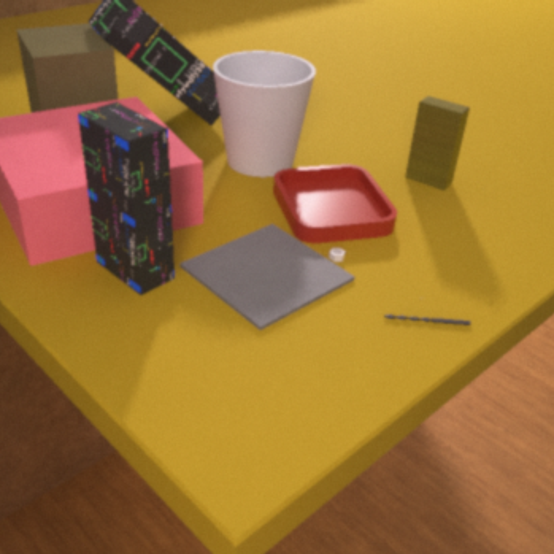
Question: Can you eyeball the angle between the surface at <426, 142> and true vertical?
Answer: Roughly 0°

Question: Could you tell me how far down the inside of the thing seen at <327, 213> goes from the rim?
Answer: Roughly 1.0 centimetres

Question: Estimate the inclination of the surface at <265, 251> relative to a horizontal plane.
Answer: Roughly 0°

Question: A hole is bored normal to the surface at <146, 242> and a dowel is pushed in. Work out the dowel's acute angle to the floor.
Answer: Roughly 0°

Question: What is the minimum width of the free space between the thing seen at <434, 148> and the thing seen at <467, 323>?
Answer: Roughly 17.5 centimetres

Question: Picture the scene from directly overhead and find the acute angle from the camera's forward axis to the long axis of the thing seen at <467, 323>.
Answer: Roughly 89°

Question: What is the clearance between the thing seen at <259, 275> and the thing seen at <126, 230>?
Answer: Roughly 1.1 centimetres

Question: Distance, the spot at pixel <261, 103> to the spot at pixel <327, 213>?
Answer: Roughly 10.1 centimetres

